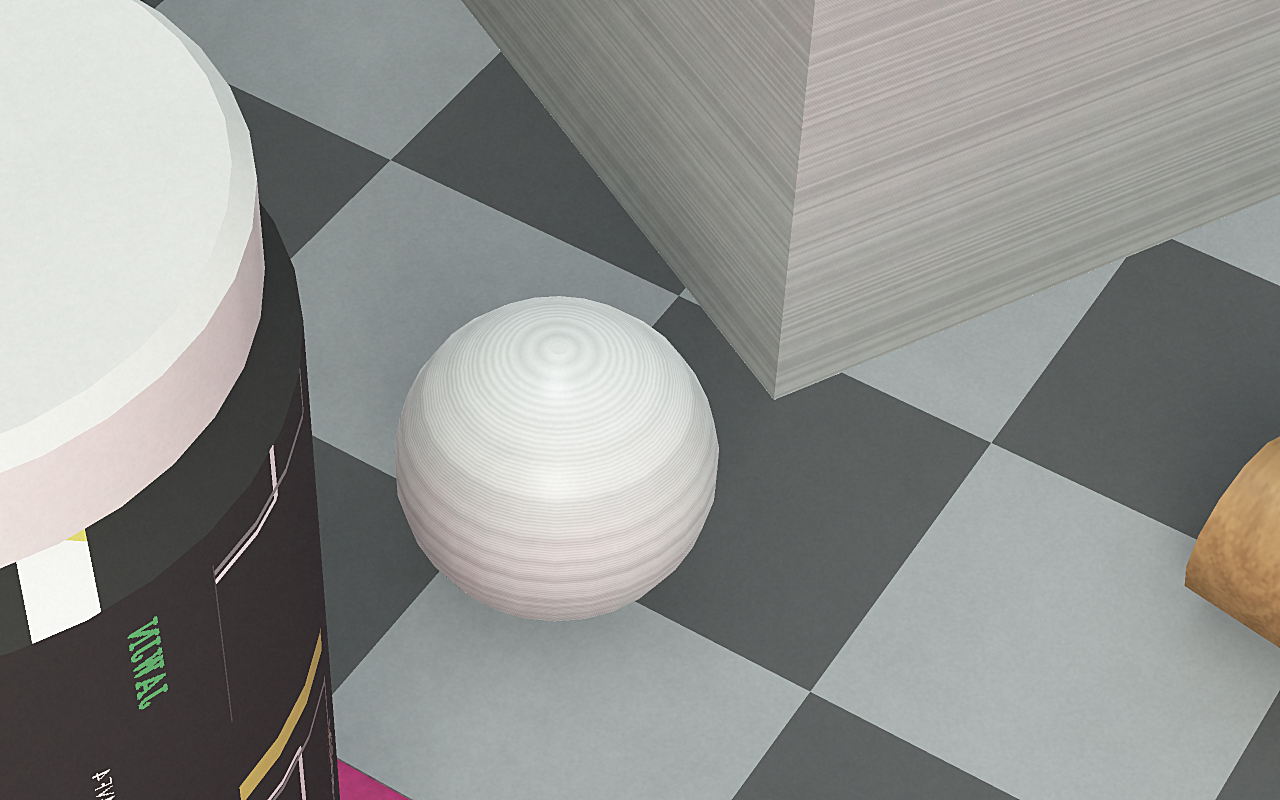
Euclidean distance the spot at pixel (1126, 658) to the ball at (556, 458) (m) ... 0.086
Euclidean distance the spot at pixel (800, 474) to the spot at pixel (68, 462) (m) ... 0.192
Euclidean distance the spot at pixel (338, 148) to the spot at pixel (1258, 752) (m) ... 0.170
Euclidean distance the spot at pixel (191, 32) to the spot at pixel (326, 183) (m) ... 0.042
the spot at pixel (326, 183) compared to the ball at (556, 458), nearer ... ball at (556, 458)
